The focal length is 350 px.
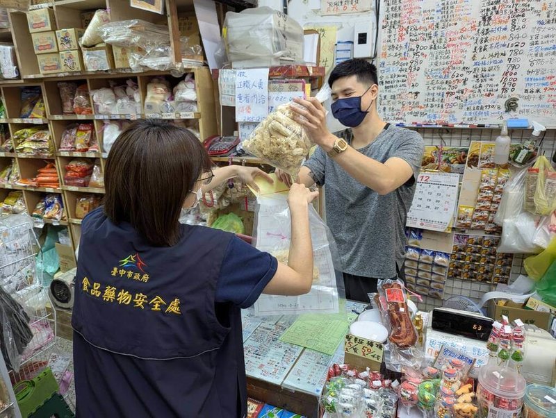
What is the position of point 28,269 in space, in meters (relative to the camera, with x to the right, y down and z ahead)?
(-1.18, 0.28, 1.67)

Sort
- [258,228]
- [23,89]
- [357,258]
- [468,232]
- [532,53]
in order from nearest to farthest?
[258,228] < [357,258] < [532,53] < [468,232] < [23,89]

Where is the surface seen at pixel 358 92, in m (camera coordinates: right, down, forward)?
(0.39, -0.56, 1.68)

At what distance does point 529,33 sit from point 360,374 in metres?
2.30

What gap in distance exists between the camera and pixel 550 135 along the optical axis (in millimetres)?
2254

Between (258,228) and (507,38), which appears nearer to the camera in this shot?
(258,228)

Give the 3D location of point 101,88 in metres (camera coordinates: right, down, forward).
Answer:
(-1.40, -0.96, 2.80)

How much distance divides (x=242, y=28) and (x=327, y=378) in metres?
2.05

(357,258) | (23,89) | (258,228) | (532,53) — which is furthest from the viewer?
(23,89)

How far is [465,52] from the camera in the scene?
2297mm

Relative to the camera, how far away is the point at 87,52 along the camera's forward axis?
2.53 m

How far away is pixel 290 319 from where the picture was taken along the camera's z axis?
55.9 inches

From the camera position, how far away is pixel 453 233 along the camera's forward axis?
8.66 ft

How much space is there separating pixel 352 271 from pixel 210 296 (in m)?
1.08

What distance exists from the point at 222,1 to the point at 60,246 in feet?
8.70

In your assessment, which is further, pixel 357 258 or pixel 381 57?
pixel 381 57

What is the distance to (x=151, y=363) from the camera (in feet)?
2.72

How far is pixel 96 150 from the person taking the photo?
115 inches

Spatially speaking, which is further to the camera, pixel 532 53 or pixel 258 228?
pixel 532 53

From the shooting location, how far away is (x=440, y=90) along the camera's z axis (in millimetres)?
2402

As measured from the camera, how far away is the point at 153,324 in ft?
2.71

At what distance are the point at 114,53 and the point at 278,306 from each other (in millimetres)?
2203

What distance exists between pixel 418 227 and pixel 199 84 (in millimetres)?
1902
